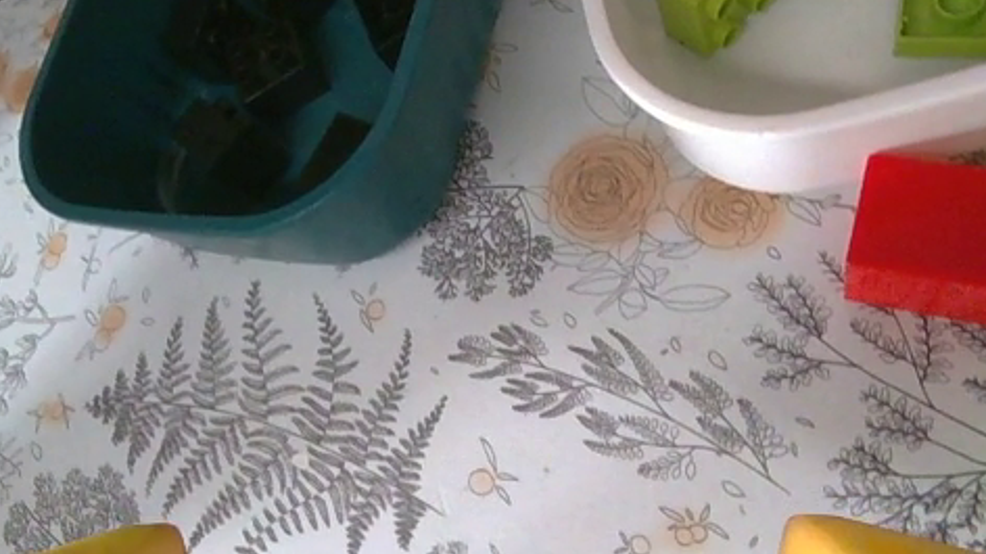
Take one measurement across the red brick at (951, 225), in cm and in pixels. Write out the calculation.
Actual size ≈ 4.1 cm
Endpoints: (937, 316), (961, 161)
Size in pixels = √((961 - 937)² + (316 - 161)²) = 157 px
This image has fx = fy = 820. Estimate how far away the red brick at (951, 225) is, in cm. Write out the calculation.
Depth = focal length · actual size / size in pixels = 820 · 4.1 / 157 = 21.4 cm
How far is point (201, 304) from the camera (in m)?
0.324
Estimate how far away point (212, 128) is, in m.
0.307
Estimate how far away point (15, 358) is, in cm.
35.4
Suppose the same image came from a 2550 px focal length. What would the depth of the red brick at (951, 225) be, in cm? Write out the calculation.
Depth = focal length · actual size / size in pixels = 2550 · 4.1 / 157 = 66.6 cm
